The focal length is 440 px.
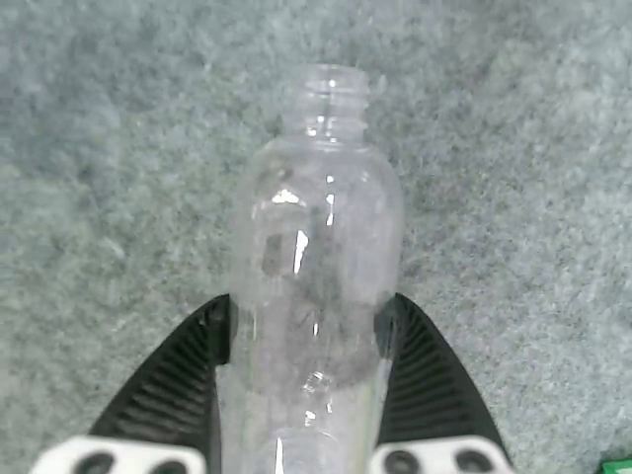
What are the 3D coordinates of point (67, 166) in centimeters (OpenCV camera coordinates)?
(-6.4, -1.8, 11.1)

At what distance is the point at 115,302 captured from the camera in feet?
0.402

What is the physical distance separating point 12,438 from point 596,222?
19.0cm

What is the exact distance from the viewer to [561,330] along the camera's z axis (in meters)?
0.155

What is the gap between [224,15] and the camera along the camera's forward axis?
0.110m

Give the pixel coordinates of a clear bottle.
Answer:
[316, 226]

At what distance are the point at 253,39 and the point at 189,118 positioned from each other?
0.084 feet

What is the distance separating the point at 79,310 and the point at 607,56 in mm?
167

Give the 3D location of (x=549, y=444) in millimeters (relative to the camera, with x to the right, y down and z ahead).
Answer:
(84, 77, 167)

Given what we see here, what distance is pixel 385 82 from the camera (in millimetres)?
123

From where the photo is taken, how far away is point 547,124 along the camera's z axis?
13.4cm

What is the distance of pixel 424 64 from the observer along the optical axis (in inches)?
4.83

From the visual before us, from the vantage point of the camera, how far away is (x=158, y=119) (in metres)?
0.113

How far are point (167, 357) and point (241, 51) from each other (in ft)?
0.249

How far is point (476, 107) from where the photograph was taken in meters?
0.129
